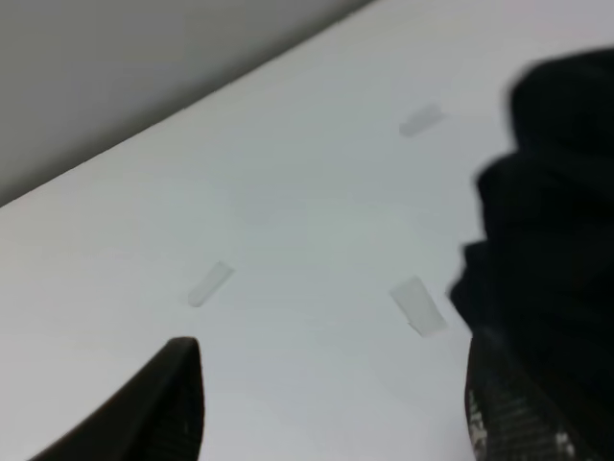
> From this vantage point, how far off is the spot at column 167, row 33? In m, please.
Approx. 0.410 meters
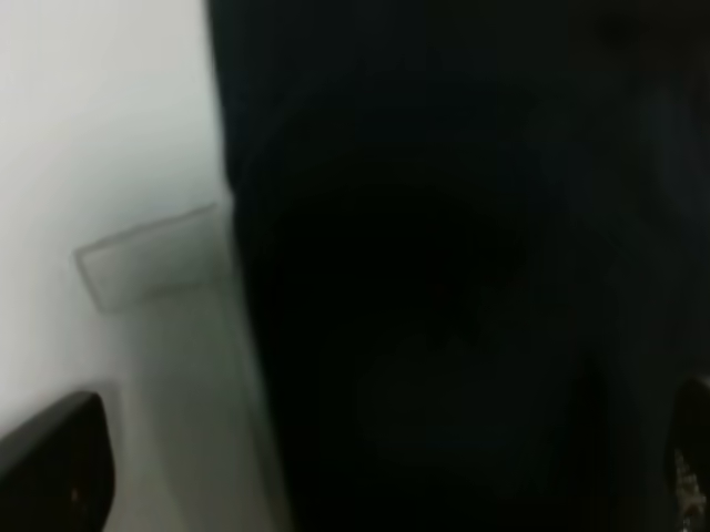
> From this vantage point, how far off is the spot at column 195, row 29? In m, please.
Approx. 0.121 meters
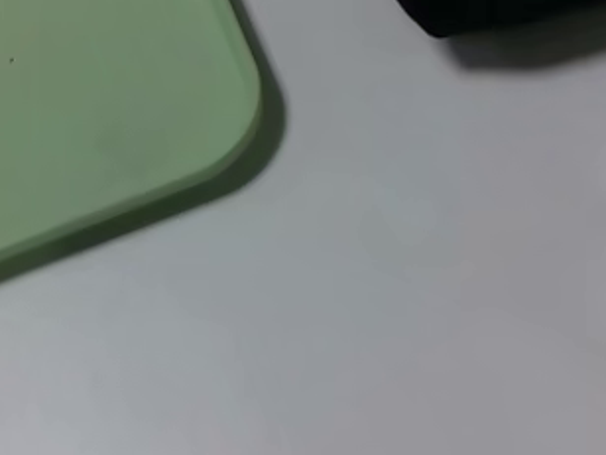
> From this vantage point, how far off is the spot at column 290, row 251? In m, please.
Approx. 0.384 meters
